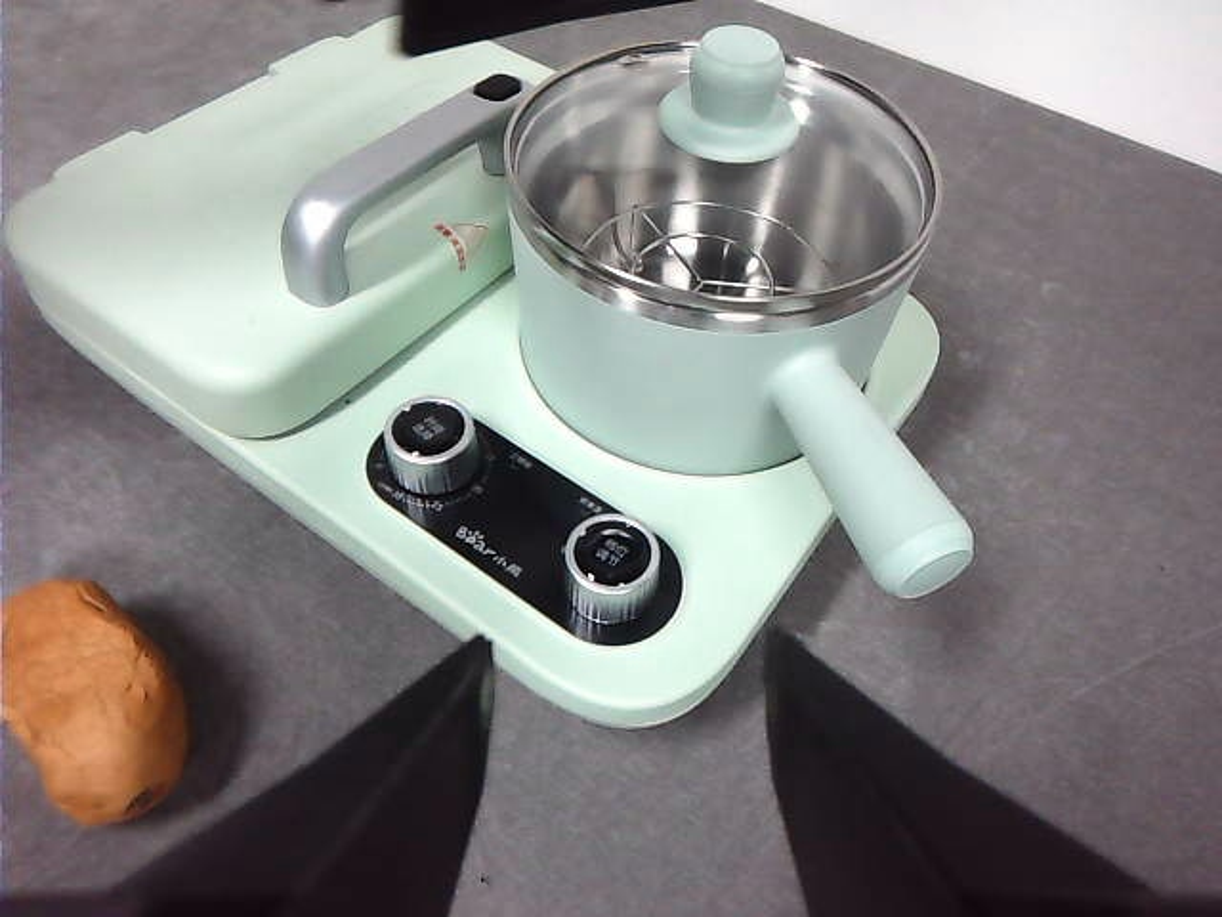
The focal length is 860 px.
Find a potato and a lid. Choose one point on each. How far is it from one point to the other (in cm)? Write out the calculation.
Potato: at (96, 707), depth ≈ 28.0 cm
Lid: at (753, 151), depth ≈ 28.6 cm
Difference across the image ≈ 28.1 cm
Depth difference = 28.6 − 28.0 = 0.6 cm
Distance = √(difference across the image² + depth difference²) = √(28.1² + 0.6²) = 28.1 cm
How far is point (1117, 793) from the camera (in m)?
0.326
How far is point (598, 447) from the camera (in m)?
0.346
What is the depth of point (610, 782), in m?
0.319
